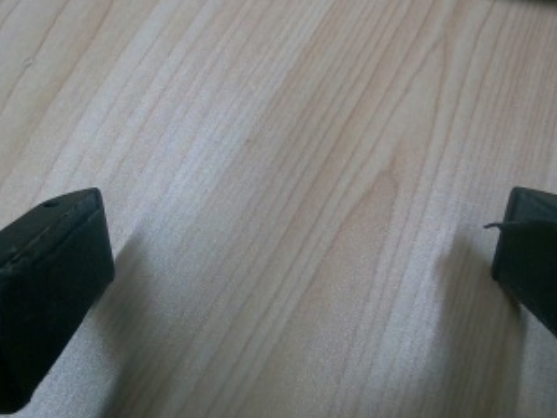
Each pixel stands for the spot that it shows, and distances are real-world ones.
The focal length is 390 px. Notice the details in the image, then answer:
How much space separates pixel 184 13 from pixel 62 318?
0.10m

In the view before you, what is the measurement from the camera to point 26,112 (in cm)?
11.3

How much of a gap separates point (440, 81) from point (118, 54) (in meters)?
0.10

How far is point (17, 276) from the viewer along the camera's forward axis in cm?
5.6

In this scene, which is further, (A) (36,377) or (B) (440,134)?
(B) (440,134)

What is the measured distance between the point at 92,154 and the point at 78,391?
0.06 m

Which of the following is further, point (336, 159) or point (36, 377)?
point (336, 159)

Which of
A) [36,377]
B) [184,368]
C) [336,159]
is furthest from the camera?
[336,159]

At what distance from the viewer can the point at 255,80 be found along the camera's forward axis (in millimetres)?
118

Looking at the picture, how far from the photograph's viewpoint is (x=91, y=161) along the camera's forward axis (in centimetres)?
10.7

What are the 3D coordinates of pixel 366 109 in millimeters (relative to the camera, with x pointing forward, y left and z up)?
(115, -26, 29)

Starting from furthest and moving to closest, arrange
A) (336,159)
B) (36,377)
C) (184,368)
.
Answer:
1. (336,159)
2. (184,368)
3. (36,377)

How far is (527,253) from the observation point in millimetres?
77

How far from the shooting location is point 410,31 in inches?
4.98

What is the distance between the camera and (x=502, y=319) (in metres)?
0.09

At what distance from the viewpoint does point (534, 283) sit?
76 millimetres

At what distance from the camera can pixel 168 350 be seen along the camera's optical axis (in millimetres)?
89

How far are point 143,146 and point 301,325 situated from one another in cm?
6.4

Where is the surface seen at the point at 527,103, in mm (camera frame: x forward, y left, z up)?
(116, -74, 31)

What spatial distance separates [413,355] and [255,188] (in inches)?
2.21

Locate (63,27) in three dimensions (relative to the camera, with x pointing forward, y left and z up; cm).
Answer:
(12.6, 7.0, 5.9)

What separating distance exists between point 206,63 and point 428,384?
0.348 ft
